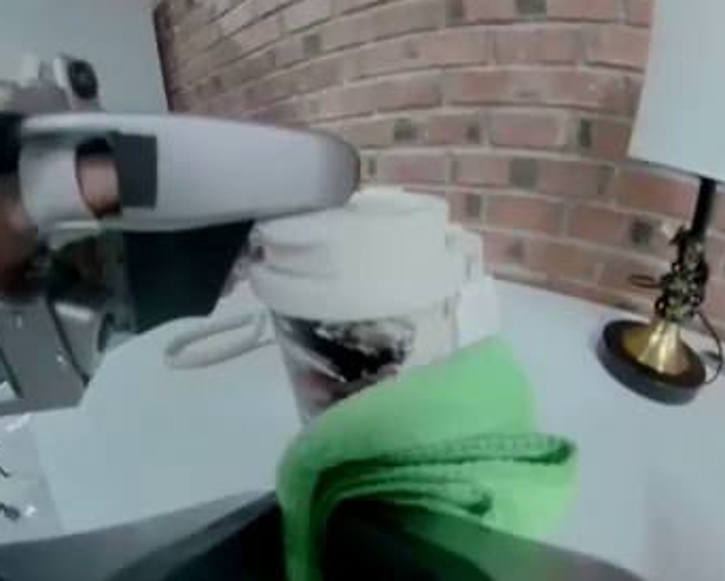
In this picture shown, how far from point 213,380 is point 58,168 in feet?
0.984

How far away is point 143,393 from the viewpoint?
29.6cm

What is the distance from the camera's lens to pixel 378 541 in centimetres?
6.9

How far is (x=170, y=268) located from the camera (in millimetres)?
123

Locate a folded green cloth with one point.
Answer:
[429,459]

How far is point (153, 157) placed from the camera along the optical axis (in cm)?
7.2

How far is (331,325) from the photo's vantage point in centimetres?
9.3

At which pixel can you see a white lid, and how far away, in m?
(359,244), 0.087 m

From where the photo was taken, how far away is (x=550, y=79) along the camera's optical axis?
1.241 ft

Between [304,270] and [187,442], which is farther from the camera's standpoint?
[187,442]

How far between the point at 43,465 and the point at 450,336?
1.261ft

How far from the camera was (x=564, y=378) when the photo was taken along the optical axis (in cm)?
30.7

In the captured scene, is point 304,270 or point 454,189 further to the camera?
point 454,189

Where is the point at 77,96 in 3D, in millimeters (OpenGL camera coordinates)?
(-109, 83, -90)

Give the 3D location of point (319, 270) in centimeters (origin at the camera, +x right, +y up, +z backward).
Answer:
(-1.2, 0.6, -8.7)

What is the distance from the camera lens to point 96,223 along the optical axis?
0.075 metres

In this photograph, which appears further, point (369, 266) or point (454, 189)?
point (454, 189)

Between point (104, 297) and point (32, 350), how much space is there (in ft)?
0.112
